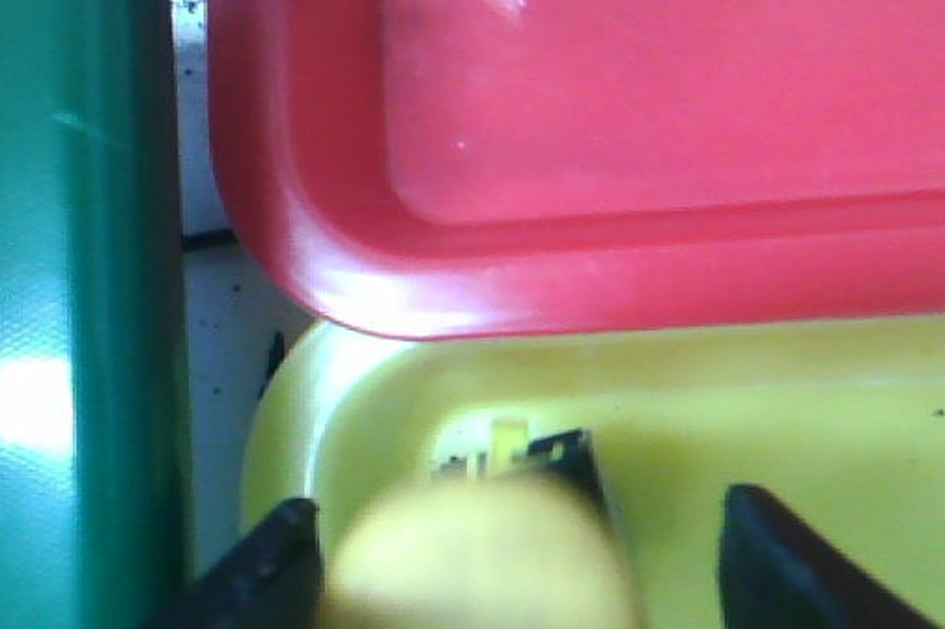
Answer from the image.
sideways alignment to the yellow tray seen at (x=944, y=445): Right: 7.5 centimeters.
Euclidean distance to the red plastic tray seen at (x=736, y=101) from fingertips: 10.2 centimeters.
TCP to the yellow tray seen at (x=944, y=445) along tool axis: 5.3 centimeters.
